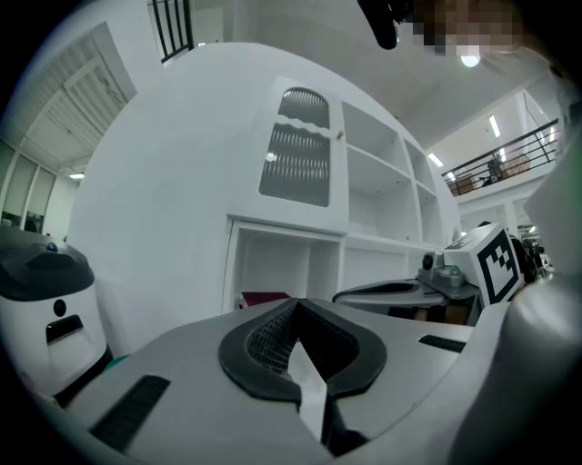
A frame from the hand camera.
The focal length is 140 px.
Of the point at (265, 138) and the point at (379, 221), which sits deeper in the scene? the point at (379, 221)
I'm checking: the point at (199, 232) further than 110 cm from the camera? no
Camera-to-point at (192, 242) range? 47.0 cm
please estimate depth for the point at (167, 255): 43.9 cm
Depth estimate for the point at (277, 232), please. 31.1 cm
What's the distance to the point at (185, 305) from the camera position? 42.6 cm
